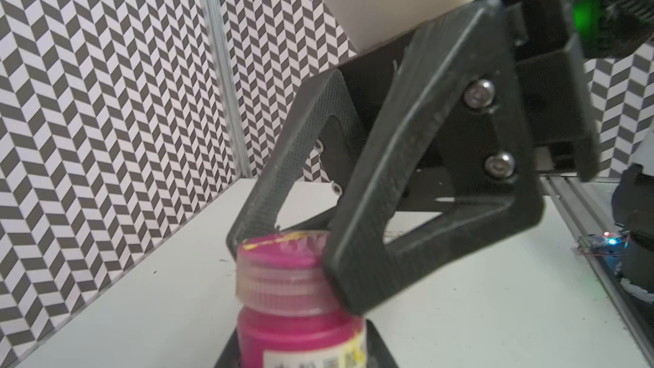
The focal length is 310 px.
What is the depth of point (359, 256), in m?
0.072
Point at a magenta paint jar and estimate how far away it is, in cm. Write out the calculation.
Location: (297, 346)
Opposite edges: (237, 323), (365, 321)
Span in pixels = √((365 - 237)² + (323 - 321)²) = 128 px
Actual span ≈ 3.0 cm
Depth = focal length · actual span / span in pixels = 310 · 3.0 / 128 = 7.3 cm
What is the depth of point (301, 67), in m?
0.739
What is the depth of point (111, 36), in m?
0.543
